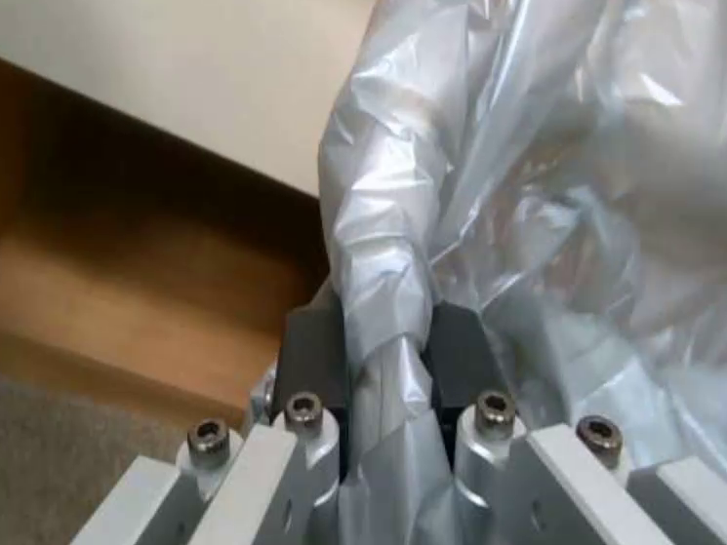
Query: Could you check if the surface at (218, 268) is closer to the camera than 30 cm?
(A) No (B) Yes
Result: (A)
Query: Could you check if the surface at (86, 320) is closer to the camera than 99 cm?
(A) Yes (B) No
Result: (A)
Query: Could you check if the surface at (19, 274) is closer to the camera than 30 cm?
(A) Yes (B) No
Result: (B)
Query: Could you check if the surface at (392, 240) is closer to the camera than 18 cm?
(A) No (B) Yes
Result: (B)
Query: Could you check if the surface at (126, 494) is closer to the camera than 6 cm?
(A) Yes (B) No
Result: (B)
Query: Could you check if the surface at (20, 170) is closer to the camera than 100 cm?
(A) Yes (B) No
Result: (A)
